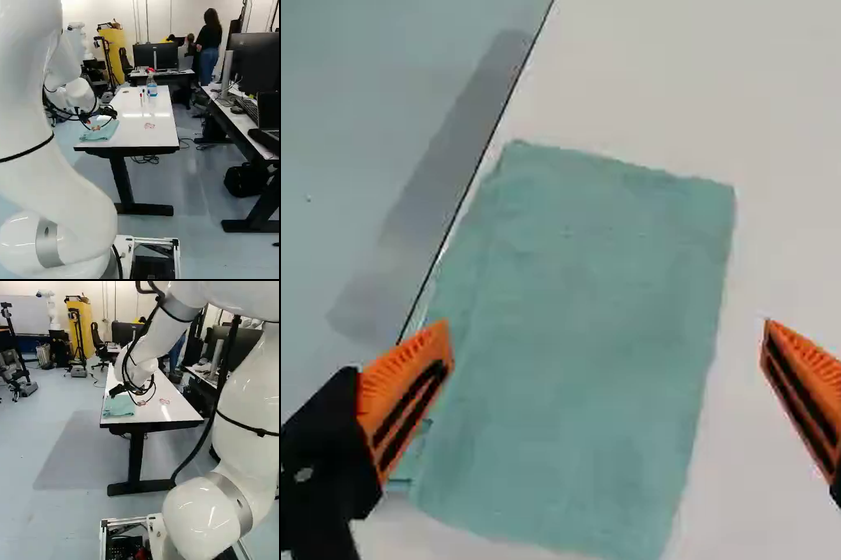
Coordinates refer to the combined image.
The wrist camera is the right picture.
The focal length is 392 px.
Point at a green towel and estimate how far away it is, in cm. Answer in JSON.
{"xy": [587, 344], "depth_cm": 24.5}
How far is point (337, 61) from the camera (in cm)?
140.0
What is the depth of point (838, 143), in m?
0.314
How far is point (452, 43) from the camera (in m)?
1.413
